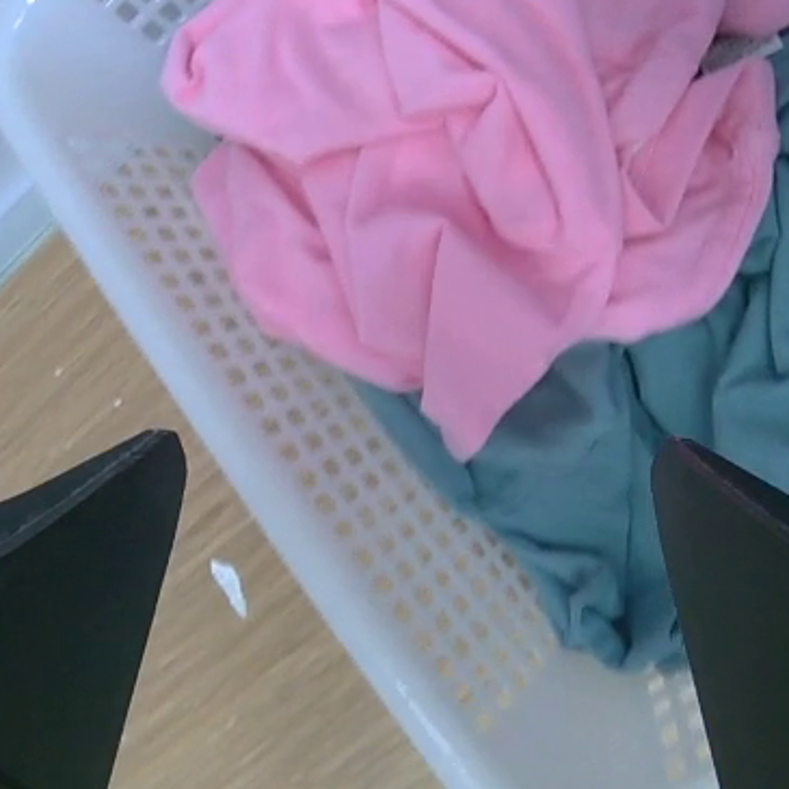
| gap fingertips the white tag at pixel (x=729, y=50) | 18.2 cm. |
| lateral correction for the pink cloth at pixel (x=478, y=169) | Right. |
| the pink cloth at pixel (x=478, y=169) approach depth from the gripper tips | 11.9 cm. |
